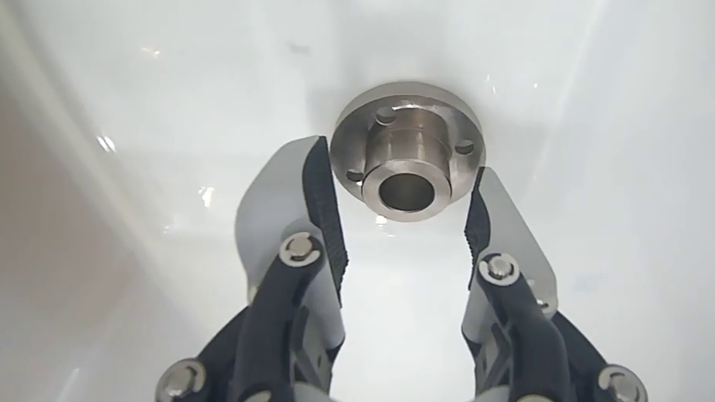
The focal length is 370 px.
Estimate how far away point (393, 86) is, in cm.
12.1
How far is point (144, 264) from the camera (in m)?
0.182
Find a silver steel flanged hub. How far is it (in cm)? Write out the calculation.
Pixel: (406, 116)
Edges: (346, 189), (469, 108)
Apparent size = sqrt((469 - 346)^2 + (189 - 108)^2) = 147 px
Physical size: about 5.2 cm
Depth = focal length * physical size / apparent size = 370 * 5.2 / 147 = 13.1 cm
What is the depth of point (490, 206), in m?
0.108
